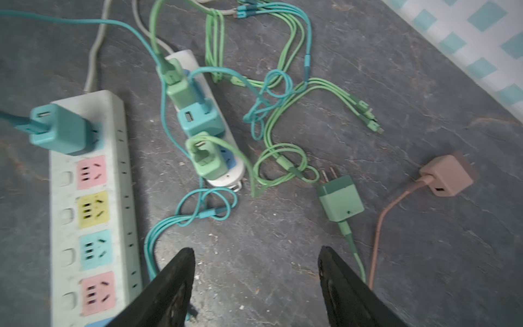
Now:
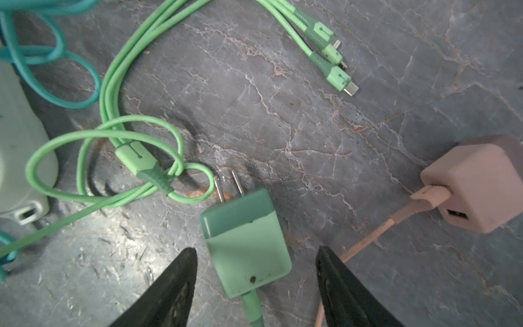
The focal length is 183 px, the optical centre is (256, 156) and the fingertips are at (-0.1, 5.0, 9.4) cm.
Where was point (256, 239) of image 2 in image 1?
[348, 194]
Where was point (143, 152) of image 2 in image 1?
[287, 160]
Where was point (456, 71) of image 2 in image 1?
[431, 121]
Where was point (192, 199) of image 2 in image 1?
[311, 180]
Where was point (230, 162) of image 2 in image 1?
[323, 165]
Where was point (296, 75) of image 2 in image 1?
[352, 124]
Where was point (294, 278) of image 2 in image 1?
[361, 223]
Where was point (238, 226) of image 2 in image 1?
[339, 189]
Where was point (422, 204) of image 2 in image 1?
[420, 183]
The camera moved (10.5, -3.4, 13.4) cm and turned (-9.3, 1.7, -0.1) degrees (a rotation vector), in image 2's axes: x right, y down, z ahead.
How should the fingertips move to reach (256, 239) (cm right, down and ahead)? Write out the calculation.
Match in image 1: (348, 194)
Lens distortion: small
Without the rotation = (348, 194) rotated by (9.3, -1.7, 0.1) degrees = (340, 164)
Disparity in x = 340 - 256 = 84 px
Pixels from centre = 340 - 256 = 84 px
Depth = (focal length * move right - pixels from centre * move ahead) / disparity = (183 * 10.5 - 84 * 13.4) / 84 = (1921.5 - 1125.6) / 84 = 795.9 / 84 = 9.5 cm
Right of the camera ~ 0.0 cm
Down from the camera ~ 4.0 cm
Offset = (right, down, depth) - fingertips = (0.0, 4.0, 9.5) - (-0.1, 5.0, 9.4) = (0.1, -1.0, 0.1) cm
Would the fingertips close on that exact spot? yes
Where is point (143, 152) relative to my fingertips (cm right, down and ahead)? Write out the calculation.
Match in image 1: (287, 160)
Lens distortion: small
Without the rotation = (287, 160) rotated by (9.3, -1.7, 0.1) degrees = (282, 130)
Disparity in x = 282 - 143 = 139 px
Pixels from centre = 282 - 256 = 26 px
Depth = (focal length * move right - pixels from centre * move ahead) / disparity = (183 * 10.5 - 26 * 13.4) / 139 = (1921.5 - 348.4) / 139 = 1573.1 / 139 = 11.3 cm
Right of the camera = (x - centre x) * depth / focal length = (143 - 256) * 11.3 / 183 = -7.0 cm
Down from the camera = (y - centre y) * depth / focal length = (152 - 156) * 11.3 / 183 = -0.2 cm
Offset = (right, down, depth) - fingertips = (-7.0, -0.2, 11.3) - (-0.1, 5.0, 9.4) = (-6.9, -5.2, 1.9) cm
Would the fingertips close on that exact spot? no
